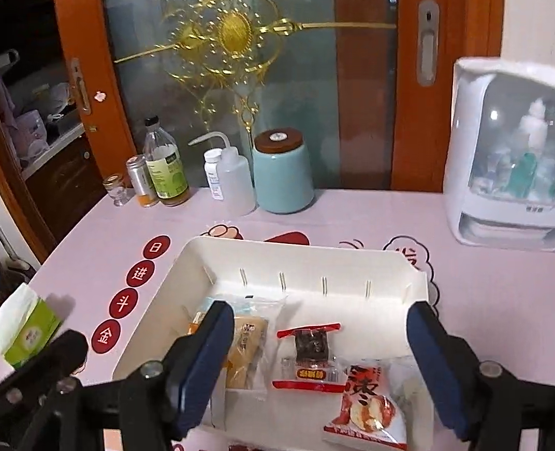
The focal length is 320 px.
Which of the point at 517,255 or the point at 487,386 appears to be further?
the point at 517,255

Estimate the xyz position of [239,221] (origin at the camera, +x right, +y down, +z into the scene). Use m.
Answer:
(-0.071, -0.008, 0.594)

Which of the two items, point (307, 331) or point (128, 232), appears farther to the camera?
point (128, 232)

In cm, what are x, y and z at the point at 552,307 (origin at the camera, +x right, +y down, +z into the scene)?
(40.3, 12.7, 32.7)

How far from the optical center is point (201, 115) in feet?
2.13

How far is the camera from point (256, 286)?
45.9 cm

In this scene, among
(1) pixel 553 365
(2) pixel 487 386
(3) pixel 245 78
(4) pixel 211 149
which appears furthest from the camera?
(4) pixel 211 149

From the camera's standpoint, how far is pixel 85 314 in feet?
1.50

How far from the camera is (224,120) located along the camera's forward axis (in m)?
0.64

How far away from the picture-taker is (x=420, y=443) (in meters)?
0.19

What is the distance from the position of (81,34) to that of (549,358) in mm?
1073

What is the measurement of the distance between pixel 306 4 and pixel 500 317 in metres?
0.59

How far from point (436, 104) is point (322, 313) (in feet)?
1.37

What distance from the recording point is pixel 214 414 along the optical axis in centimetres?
29.7

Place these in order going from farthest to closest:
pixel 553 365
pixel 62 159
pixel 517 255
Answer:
pixel 62 159
pixel 517 255
pixel 553 365

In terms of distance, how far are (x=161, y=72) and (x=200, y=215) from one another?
322 mm

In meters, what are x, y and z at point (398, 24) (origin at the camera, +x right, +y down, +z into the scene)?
(0.195, -0.345, 0.431)

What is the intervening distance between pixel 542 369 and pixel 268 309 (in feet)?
1.24

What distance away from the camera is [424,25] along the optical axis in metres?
0.41

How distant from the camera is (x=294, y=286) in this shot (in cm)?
43.9

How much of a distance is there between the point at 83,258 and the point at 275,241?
0.41 metres

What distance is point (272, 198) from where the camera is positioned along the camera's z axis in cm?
57.6

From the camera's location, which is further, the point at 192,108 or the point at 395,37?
the point at 192,108
